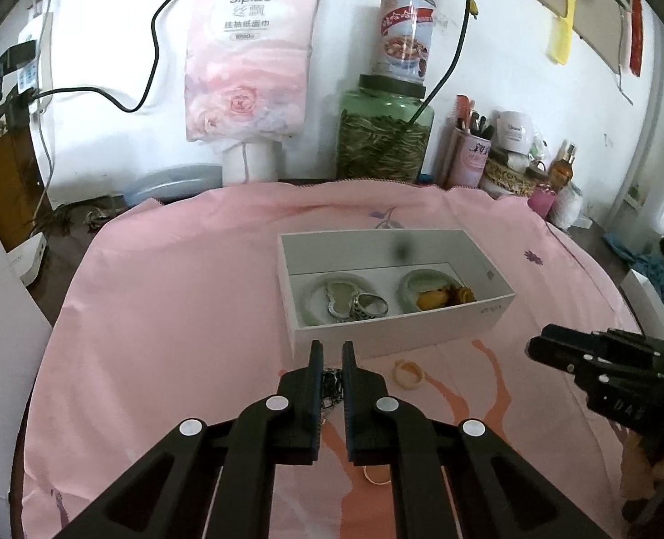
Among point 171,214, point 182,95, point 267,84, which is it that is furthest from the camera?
point 182,95

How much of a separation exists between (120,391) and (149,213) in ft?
0.62

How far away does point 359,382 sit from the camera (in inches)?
3.40

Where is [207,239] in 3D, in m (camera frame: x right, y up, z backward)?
(-0.130, 0.032, -0.272)

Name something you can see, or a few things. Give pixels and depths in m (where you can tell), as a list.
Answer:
- gold ring (376, 474)
- tissue pack (250, 56): 0.208 m
- pink cloth (172, 311): 0.203 m
- green glass jar (384, 135)
- white box (404, 322): 0.172 m
- pink pen cup (471, 154): 0.356 m

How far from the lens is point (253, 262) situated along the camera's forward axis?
0.835 ft

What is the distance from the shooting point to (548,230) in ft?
1.22

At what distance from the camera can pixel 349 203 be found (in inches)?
11.91

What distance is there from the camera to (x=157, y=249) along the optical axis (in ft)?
0.82

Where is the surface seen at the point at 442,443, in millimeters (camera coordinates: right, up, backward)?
(30, -47, -61)

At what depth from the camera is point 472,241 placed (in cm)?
24.8

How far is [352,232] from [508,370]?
181 mm

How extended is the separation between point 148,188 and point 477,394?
44.7 centimetres

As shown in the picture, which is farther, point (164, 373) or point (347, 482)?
point (164, 373)

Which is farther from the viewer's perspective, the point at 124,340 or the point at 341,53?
the point at 341,53

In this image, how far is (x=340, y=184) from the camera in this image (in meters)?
0.30

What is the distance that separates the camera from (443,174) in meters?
0.41

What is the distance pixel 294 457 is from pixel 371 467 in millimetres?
108
